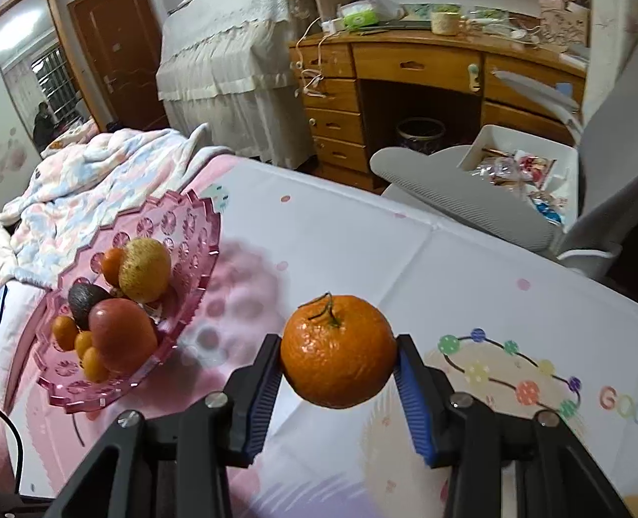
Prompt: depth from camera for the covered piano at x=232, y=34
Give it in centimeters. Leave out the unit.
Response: 121.0

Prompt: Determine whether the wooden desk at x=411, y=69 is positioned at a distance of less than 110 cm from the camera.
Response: Yes.

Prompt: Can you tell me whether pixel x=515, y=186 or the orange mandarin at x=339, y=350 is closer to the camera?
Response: orange mandarin at x=339, y=350

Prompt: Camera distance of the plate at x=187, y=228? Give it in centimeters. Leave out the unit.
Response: 32.6

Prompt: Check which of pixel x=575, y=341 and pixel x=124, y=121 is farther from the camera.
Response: pixel x=124, y=121

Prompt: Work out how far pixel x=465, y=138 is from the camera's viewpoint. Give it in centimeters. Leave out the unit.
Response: 121.5

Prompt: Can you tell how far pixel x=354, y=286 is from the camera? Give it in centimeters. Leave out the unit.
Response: 27.3

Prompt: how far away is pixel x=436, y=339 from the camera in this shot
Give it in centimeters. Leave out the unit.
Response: 22.0

